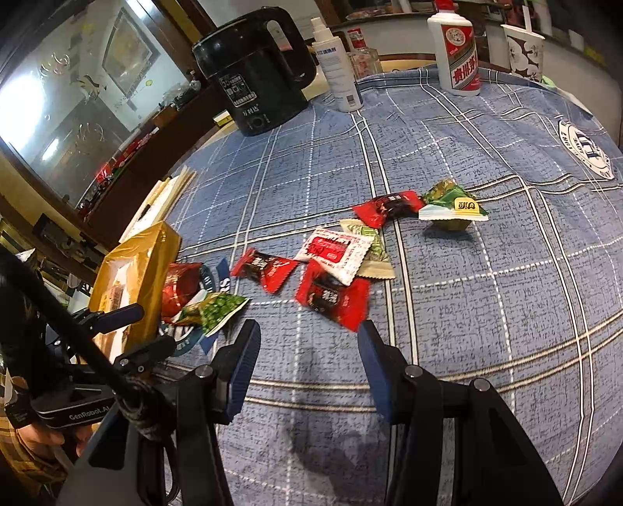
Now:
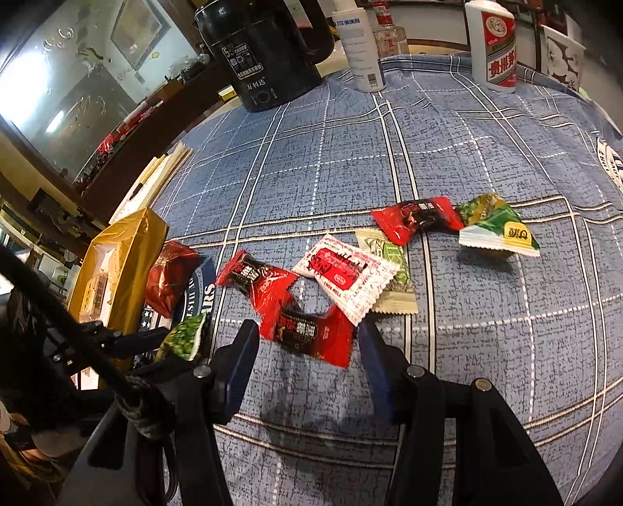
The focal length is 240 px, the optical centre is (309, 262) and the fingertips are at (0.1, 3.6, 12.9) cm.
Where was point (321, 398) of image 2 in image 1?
[324, 353]
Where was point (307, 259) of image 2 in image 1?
[305, 247]
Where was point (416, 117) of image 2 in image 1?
[387, 129]
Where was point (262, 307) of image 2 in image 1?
[271, 288]
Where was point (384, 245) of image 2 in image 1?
[362, 228]
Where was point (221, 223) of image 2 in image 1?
[230, 229]
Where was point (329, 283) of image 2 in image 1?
[324, 260]
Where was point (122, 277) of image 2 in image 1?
[144, 281]
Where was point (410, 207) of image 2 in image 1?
[382, 200]
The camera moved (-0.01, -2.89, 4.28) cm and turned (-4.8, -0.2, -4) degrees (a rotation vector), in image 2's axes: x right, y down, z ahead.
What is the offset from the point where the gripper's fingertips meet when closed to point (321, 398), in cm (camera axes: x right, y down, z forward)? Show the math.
Match in image 1: (324, 353)
Lens distortion: too large to triangulate
Depth ~ 12.7 cm
Right of the camera ~ 0.7 cm
Down from the camera ~ 8.1 cm
From the fingertips = (right, down, depth) - fingertips = (0.7, 8.1, 12.7) - (0.1, 3.6, 12.9) = (0.6, 4.5, -0.2) cm
Would closing now pinch that exact spot? no
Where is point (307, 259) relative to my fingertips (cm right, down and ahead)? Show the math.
Match in image 1: (305, 247)
Lens distortion: small
With the camera's turn undone = (305, 247) rotated by (4.8, 0.2, 4) degrees = (308, 226)
Disparity in y = 226 - 259 = -33 px
Pixels from centre = 226 - 262 = -36 px
Depth = (focal length * move down - pixels from centre * move ahead) / disparity = (240 * (-2.89) - (-36) * 4.28) / (-33) = (-693.6 - (-154.08)) / (-33) = -539.52 / (-33) = 16.3 cm
Right of the camera = (x - centre x) * depth / focal length = (307 - 309) * 16.3 / 240 = -0.1 cm
Down from the camera = (y - centre y) * depth / focal length = (259 - 262) * 16.3 / 240 = -0.2 cm
From the fingertips = (right, down, depth) - fingertips = (-0.1, -0.2, 16.3) - (0.1, 3.6, 12.9) = (-0.2, -3.8, 3.4) cm
Would closing now pinch that exact spot? no
